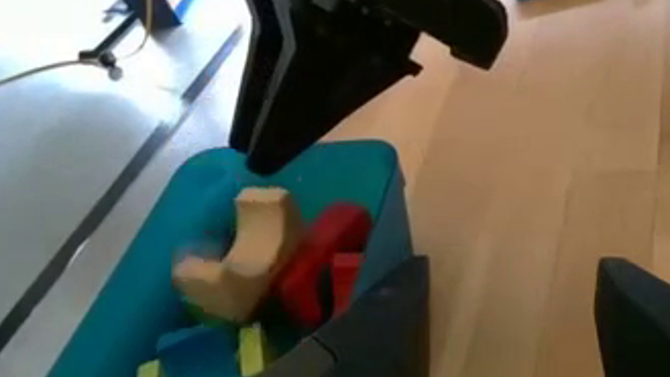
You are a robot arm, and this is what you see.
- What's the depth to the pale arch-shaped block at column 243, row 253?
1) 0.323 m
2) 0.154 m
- 1
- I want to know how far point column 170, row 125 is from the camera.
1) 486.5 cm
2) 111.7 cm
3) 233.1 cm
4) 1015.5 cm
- 3
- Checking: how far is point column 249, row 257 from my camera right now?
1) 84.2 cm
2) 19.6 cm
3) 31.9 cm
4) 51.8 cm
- 3
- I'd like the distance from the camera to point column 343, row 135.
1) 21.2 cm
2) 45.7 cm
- 2
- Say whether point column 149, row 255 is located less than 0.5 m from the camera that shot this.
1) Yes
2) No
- 1
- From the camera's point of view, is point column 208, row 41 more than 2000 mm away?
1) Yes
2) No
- 1
